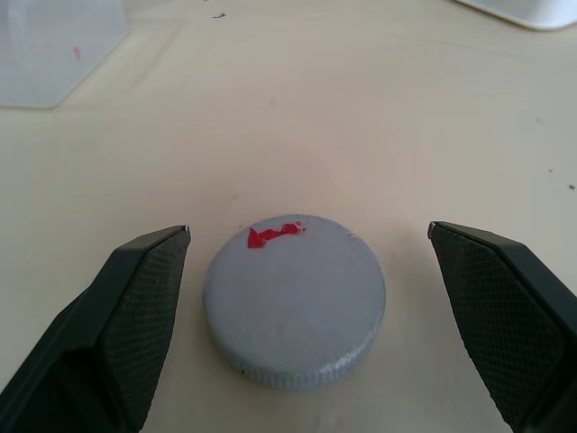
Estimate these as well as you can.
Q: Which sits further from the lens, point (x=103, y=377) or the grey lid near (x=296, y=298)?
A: The grey lid near (x=296, y=298).
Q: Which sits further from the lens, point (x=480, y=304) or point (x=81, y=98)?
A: Point (x=81, y=98).
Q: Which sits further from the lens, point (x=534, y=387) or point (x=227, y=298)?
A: Point (x=227, y=298).
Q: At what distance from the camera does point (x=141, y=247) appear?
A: Around 73 millimeters.
